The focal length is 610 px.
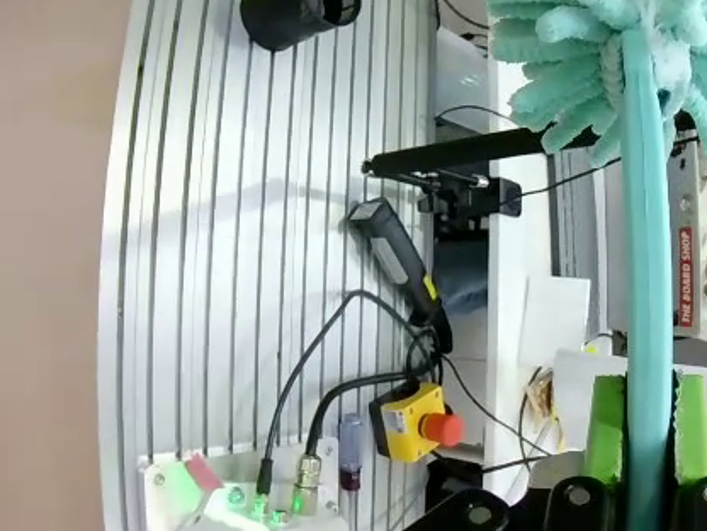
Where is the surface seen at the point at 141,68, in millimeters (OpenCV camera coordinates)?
(-164, -150, 437)

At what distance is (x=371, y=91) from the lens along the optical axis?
2.049 ft

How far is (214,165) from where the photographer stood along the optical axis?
1.610 ft

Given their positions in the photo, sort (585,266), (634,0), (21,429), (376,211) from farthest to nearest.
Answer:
1. (585,266)
2. (376,211)
3. (21,429)
4. (634,0)

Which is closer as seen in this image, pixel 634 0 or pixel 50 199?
pixel 634 0

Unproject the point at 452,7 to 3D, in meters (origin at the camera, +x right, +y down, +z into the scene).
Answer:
(0.126, -0.336, 0.744)

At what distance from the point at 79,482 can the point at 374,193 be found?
39.7cm

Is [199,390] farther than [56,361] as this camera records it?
Yes

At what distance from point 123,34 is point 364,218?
11.01 inches

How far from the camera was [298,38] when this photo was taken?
510mm

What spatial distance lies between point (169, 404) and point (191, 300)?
82 millimetres

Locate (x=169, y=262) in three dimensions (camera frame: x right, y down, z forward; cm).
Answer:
(-14.1, -0.2, 45.4)

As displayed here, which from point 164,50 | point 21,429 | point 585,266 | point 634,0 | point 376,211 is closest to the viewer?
point 634,0

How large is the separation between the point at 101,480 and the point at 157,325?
0.123 metres

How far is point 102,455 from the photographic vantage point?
0.394 meters

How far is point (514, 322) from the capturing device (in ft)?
2.385

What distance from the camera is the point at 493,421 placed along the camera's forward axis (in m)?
0.694

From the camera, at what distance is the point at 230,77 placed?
503mm

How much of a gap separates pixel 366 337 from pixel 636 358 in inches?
19.10

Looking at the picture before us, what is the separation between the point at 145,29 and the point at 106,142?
11.5cm

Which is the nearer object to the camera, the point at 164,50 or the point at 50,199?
the point at 50,199

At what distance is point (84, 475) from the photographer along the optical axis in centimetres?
36.0

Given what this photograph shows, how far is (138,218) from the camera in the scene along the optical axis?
17.06 inches
